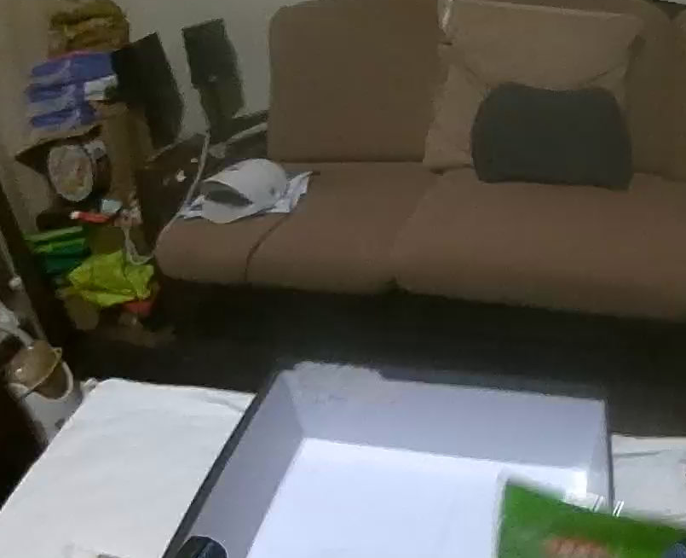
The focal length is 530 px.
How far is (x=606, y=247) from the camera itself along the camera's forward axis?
2.980 ft

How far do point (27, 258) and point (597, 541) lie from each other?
159.6cm

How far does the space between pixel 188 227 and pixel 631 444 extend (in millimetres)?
1071

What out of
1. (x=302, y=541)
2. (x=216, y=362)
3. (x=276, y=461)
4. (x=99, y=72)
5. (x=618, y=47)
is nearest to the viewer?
(x=302, y=541)

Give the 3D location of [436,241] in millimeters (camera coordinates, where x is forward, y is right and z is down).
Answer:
(1021, 181, -76)

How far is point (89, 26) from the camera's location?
1664mm

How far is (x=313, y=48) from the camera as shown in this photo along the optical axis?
4.929 feet

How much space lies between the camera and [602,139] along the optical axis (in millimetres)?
1139

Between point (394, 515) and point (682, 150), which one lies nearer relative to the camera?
point (394, 515)

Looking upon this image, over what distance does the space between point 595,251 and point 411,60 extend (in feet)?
2.57

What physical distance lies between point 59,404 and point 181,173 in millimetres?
688

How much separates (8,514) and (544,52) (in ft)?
4.69

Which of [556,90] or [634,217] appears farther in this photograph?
[556,90]

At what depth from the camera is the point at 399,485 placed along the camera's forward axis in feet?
1.64

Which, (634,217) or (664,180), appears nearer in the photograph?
(634,217)

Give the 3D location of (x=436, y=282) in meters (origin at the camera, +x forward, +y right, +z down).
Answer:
(0.997, 0.179, 0.006)

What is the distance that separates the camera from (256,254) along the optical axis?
1.12 m

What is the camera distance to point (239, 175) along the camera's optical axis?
1214mm

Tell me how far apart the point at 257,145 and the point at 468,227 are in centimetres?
89.0

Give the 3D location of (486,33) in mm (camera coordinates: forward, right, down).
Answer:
(1224, 333, -650)

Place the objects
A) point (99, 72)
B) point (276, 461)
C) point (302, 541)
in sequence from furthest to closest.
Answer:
point (99, 72) > point (276, 461) > point (302, 541)

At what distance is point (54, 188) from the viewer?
5.705 feet

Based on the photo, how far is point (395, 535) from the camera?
448 millimetres
